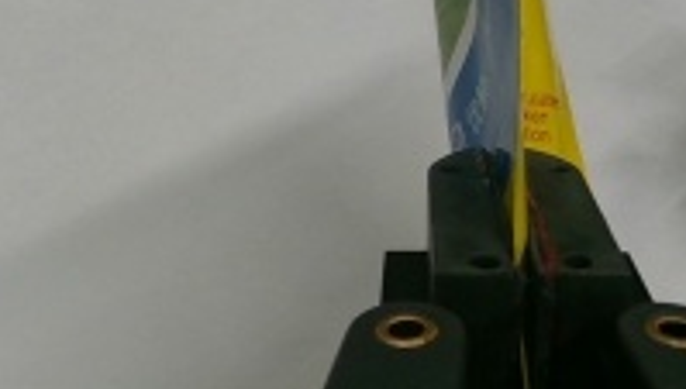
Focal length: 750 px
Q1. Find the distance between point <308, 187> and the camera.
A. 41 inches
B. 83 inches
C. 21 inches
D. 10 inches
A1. D. 10 inches

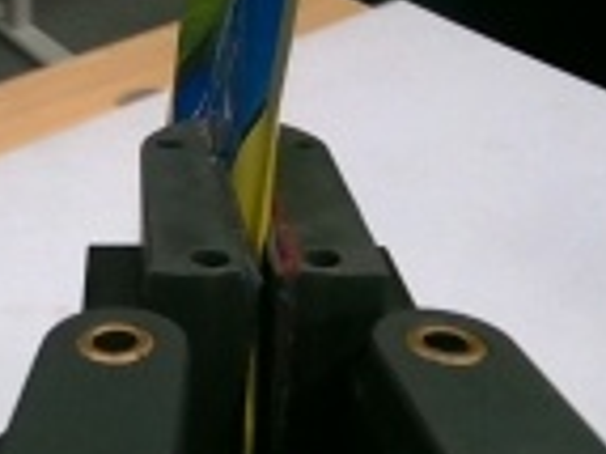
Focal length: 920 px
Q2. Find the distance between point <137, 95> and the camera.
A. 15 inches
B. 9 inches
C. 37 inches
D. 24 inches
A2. D. 24 inches

